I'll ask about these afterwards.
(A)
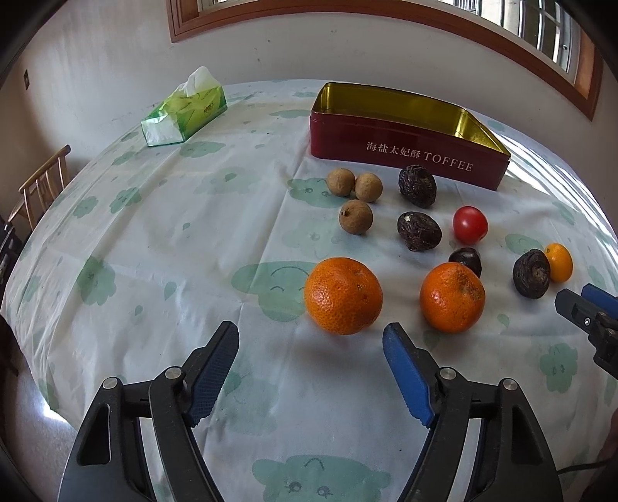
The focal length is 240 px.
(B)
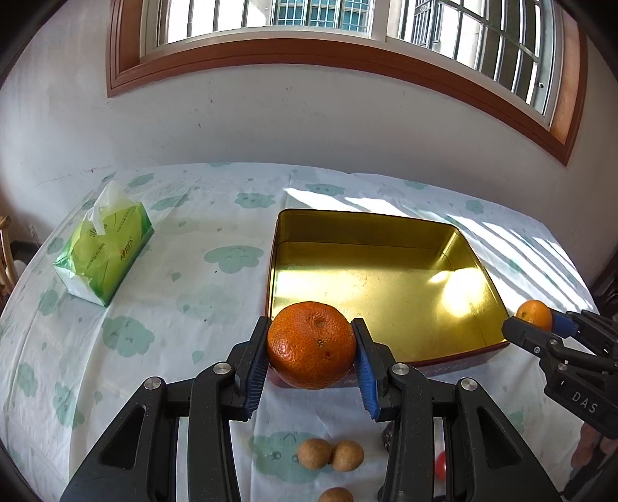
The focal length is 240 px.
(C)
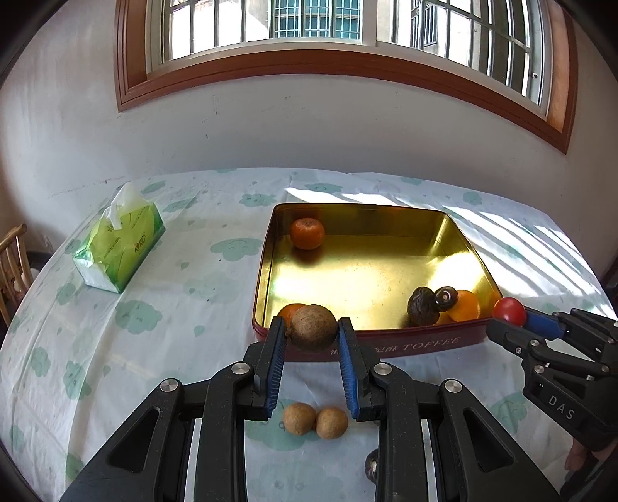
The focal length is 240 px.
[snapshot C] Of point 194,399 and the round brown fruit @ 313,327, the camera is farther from the round brown fruit @ 313,327.
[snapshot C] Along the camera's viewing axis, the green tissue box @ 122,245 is 232 mm out.
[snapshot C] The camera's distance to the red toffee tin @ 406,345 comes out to 176 mm.
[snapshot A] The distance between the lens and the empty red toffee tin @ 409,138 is 196 mm.
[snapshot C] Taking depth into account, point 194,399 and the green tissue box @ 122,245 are 271 mm apart.
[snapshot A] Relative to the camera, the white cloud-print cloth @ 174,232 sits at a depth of 178 mm.
